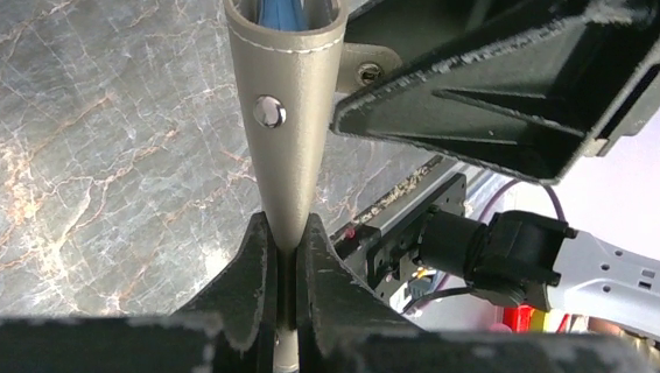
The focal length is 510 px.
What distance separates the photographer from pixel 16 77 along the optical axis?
21.1 centimetres

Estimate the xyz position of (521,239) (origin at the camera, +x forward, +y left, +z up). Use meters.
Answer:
(0.479, -0.175, -0.048)

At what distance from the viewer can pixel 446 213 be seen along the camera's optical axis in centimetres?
55.0

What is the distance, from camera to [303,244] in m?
0.116

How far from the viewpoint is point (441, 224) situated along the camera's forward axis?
53.8 cm

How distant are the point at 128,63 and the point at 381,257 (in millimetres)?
322

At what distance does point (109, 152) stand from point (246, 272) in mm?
189

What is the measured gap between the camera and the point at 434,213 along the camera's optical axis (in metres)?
0.553

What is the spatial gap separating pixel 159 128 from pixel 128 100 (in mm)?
25

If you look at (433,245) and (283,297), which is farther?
(433,245)

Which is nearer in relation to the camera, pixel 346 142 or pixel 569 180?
pixel 346 142

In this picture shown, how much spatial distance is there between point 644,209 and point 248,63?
0.759m

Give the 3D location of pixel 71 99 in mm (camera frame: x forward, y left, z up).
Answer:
(233, 124, 42)

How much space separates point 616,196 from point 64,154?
0.717 m

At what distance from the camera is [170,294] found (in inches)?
12.28

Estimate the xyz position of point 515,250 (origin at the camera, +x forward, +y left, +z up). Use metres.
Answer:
(0.476, -0.169, -0.057)

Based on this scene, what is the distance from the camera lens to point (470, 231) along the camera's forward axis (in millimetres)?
523

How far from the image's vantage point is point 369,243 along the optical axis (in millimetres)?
490

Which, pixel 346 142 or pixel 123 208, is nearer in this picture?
pixel 123 208

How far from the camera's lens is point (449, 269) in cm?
53.3

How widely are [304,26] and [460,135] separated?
0.303ft

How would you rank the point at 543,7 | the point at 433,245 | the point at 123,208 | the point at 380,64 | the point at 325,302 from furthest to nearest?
the point at 433,245 → the point at 123,208 → the point at 380,64 → the point at 543,7 → the point at 325,302

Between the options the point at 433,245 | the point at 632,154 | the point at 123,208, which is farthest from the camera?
the point at 632,154
